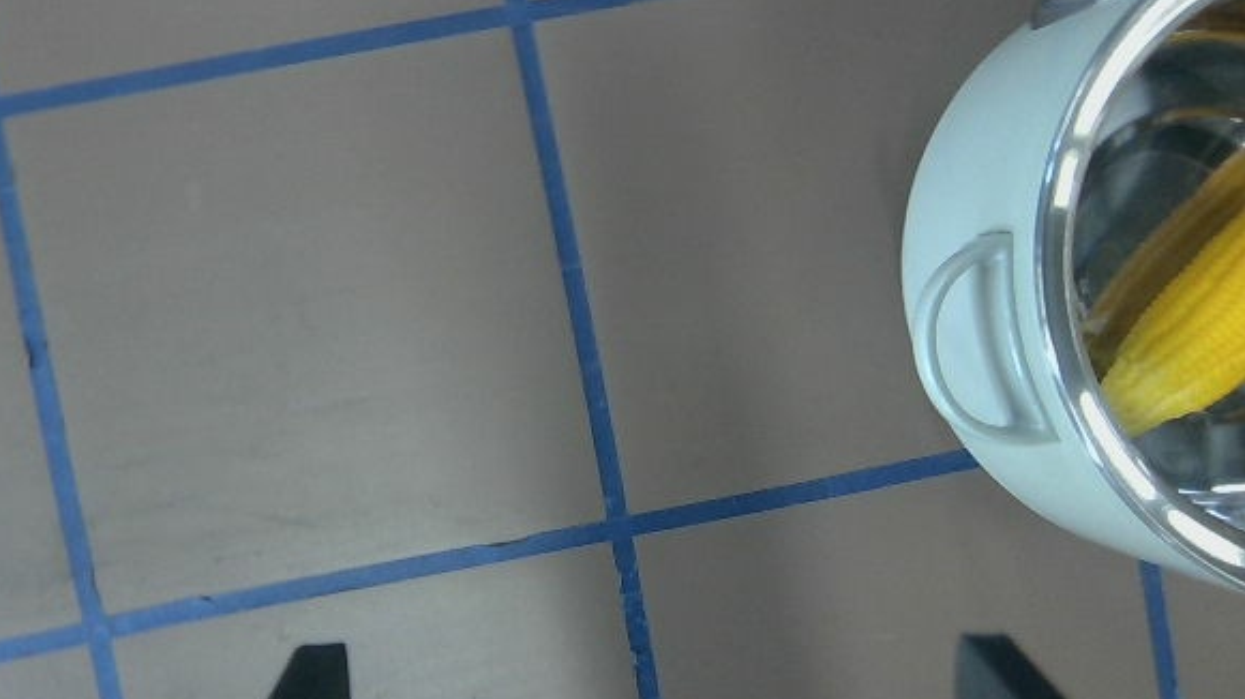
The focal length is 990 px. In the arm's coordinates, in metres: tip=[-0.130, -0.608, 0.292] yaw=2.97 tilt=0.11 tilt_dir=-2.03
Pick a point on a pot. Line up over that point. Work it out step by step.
Pot: pixel (991, 326)
Spot straight below the gripper: (576, 431)
Offset right in the image ≈ 0.140 m
Offset up in the image ≈ 0.048 m
Image right, in the arm's axes = (cos(yaw), sin(yaw)) = (cos(2.97), sin(2.97)) = (-0.985, 0.171)
Image up, in the arm's axes = (-sin(yaw), cos(yaw)) = (-0.171, -0.985)
Move = offset right · image right + offset up · image up = 0.140 · (-0.985, 0.171) + 0.048 · (-0.171, -0.985) = (-0.146, -0.023) m
New position = tip + move = (-0.130, -0.608) + (-0.146, -0.023) = (-0.276, -0.631) m
Length of the move = √((-0.146)² + (-0.023)²) = 0.148 m
Already lined up (within 0.02 m)? 0.148 ≥ 0.02, so no
